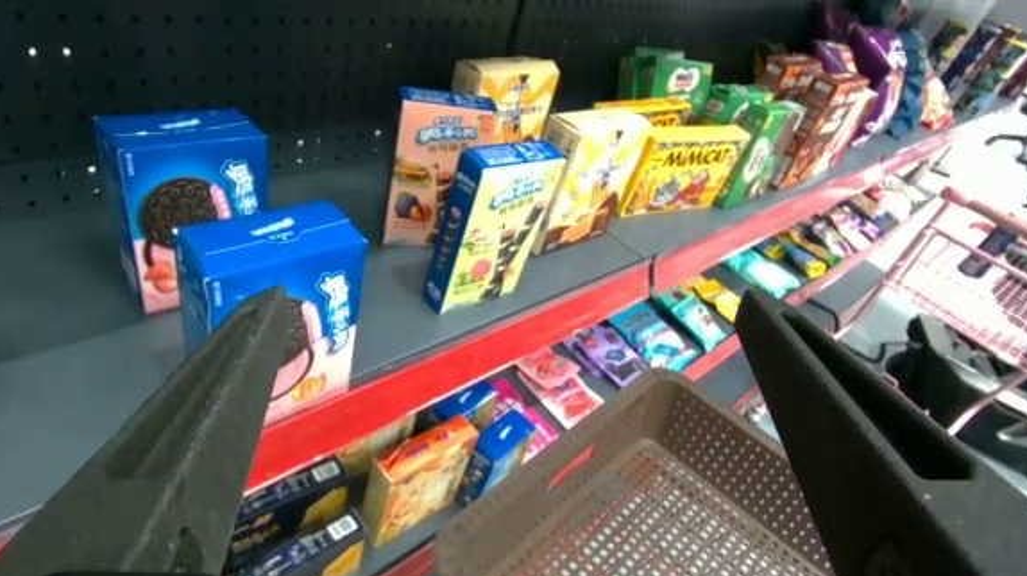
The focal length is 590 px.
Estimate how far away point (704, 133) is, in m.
0.744
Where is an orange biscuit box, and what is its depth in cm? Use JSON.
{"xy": [415, 471], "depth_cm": 74.9}
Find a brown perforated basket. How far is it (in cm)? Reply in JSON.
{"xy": [643, 535], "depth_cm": 58.6}
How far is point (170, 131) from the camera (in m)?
0.406
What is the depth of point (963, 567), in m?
0.067
